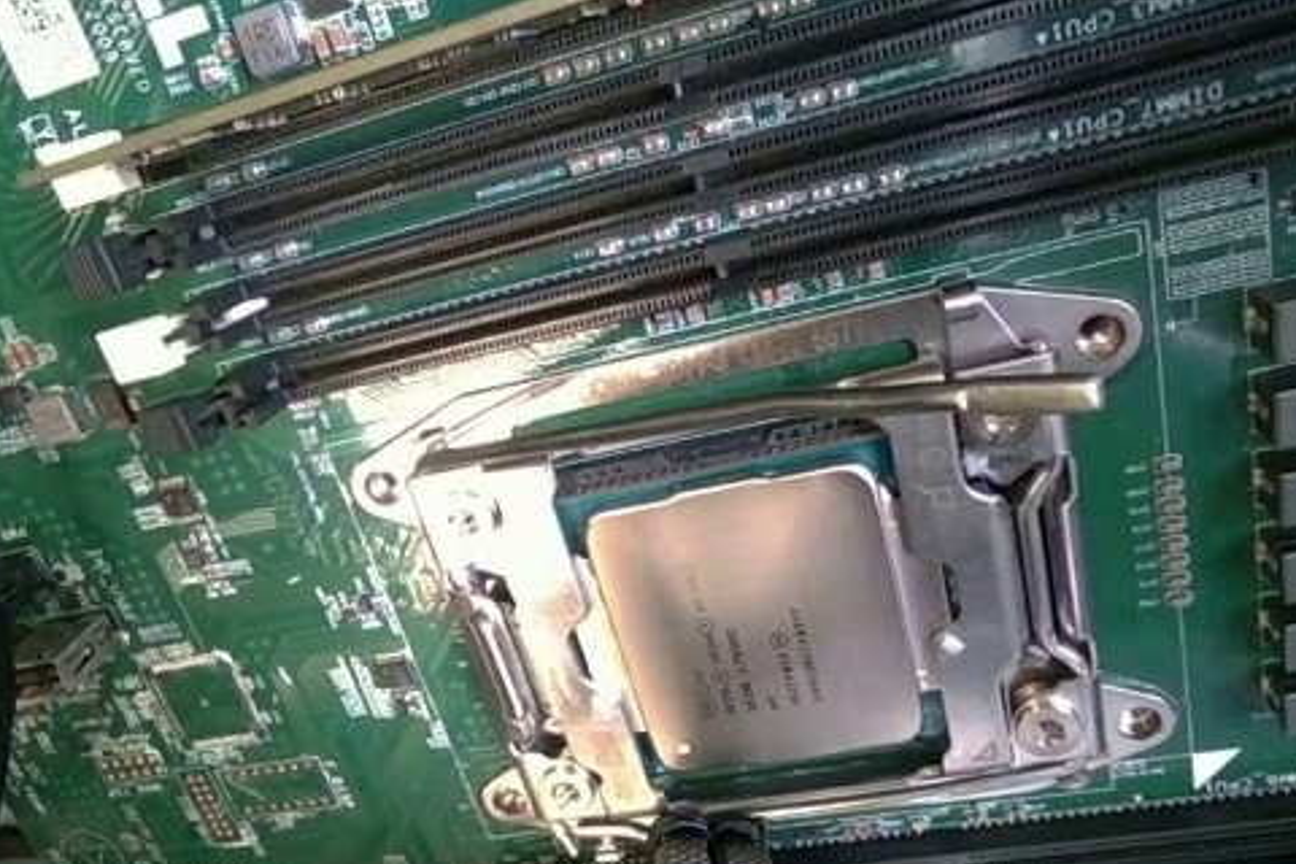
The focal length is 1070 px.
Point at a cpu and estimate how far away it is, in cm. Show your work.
Location: (743, 614)
Endpoints: (621, 651), (902, 595)
Size in pixels = √((902 - 621)² + (651 - 595)²) = 287 px
Real size ≈ 3.8 cm
Distance from the camera = focal length · real size / size in pixels = 1070 · 3.8 / 287 = 14.2 cm
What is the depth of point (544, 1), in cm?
11.6
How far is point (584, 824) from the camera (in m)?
0.169
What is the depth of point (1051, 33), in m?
0.112
